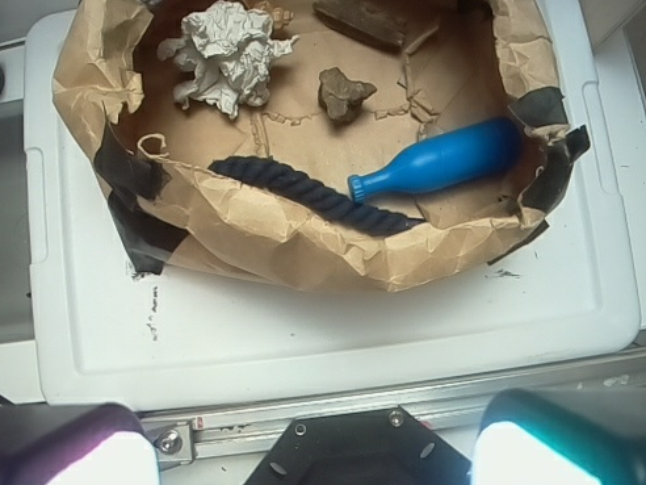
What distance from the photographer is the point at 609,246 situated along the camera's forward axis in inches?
11.78

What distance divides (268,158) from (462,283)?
0.16 meters

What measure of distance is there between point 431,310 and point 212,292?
14.7 centimetres

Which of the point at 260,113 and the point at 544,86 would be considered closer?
the point at 544,86

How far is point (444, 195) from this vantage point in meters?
0.29

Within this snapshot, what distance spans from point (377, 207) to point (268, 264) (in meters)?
0.12

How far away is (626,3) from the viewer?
0.28 meters

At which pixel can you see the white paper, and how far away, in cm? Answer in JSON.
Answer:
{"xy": [223, 55], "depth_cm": 26.6}

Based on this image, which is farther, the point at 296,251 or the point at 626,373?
the point at 626,373

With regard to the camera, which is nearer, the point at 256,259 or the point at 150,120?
the point at 256,259

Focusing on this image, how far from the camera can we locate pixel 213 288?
11.26 inches

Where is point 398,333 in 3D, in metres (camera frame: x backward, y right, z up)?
(-0.285, 0.050, -0.060)

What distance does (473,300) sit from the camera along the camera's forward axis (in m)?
0.29

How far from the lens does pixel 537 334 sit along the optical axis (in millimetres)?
288

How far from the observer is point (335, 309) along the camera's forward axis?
0.29 m

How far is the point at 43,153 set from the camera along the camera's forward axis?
0.980 ft

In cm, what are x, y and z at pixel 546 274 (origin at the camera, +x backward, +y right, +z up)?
(-29.5, 15.2, -2.1)

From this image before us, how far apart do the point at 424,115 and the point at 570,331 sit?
178 millimetres
